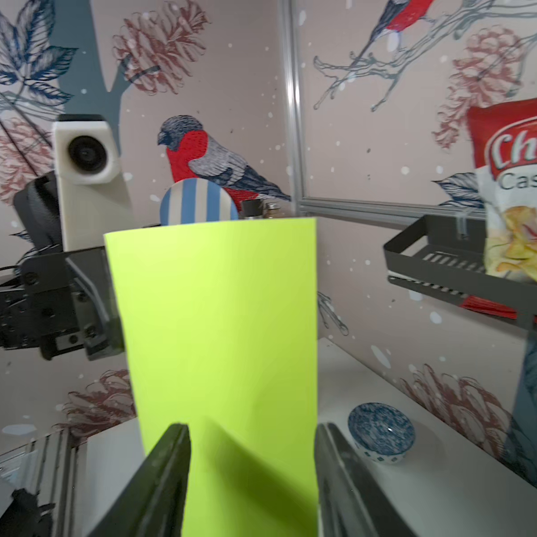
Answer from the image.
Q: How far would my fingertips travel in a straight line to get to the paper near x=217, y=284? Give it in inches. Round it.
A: About 2 inches straight-line.
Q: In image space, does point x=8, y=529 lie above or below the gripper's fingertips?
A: Point x=8, y=529 appears below the gripper's fingertips in the picture.
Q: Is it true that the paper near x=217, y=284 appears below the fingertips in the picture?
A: No.
